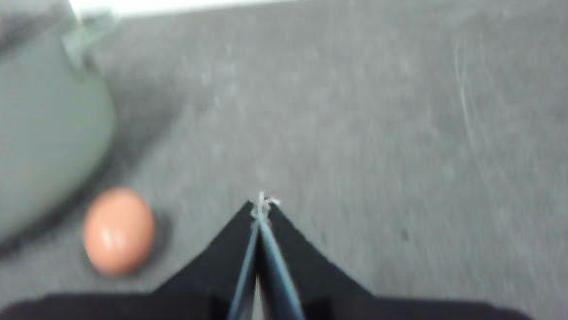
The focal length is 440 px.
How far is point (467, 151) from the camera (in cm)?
34.8
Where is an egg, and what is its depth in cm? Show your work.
Pixel: (120, 227)
Endpoints: (119, 187), (119, 274)
Span in the image = 274 - 187 = 87 px
True span ≈ 6.1 cm
Depth = focal length × true span / span in the image = 440 × 6.1 / 87 = 30.9 cm
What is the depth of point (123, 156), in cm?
40.8
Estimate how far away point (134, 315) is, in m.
0.05
